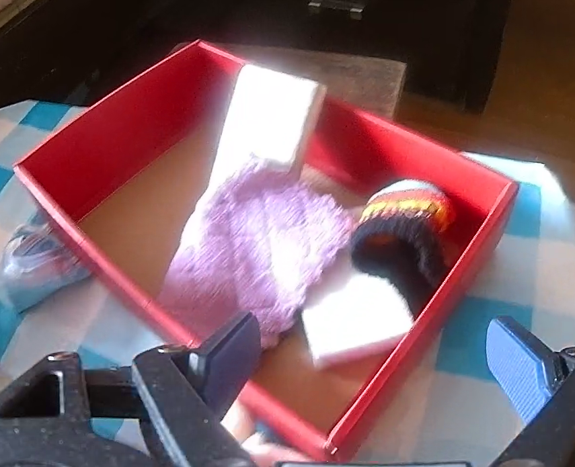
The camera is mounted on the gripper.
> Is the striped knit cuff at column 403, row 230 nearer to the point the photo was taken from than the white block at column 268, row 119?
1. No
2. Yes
2
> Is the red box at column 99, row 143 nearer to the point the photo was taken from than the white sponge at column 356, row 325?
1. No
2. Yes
1
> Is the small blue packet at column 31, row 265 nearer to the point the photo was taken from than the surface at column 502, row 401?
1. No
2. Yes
1
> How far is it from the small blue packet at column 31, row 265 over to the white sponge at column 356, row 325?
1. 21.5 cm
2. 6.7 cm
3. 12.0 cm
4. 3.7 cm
1
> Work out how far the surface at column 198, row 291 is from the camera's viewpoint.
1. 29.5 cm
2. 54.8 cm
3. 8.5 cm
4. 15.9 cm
1
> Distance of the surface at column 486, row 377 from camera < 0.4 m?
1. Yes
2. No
1
